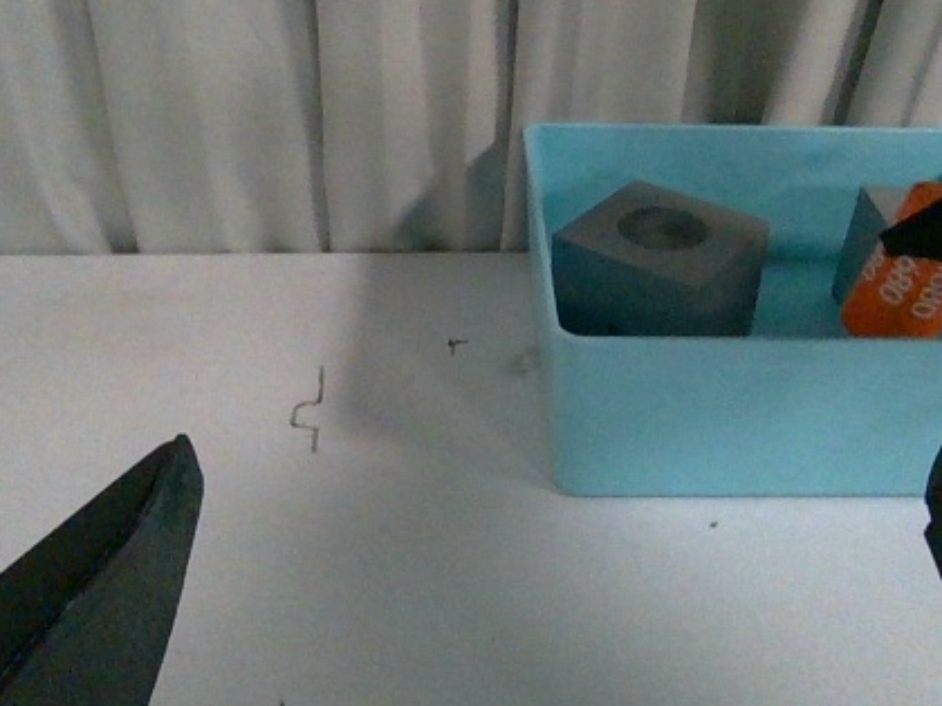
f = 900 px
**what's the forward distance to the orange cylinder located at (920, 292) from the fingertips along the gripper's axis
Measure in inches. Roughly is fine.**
around 12 in

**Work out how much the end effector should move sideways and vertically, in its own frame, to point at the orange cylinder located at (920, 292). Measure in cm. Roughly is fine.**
right 23 cm / down 17 cm

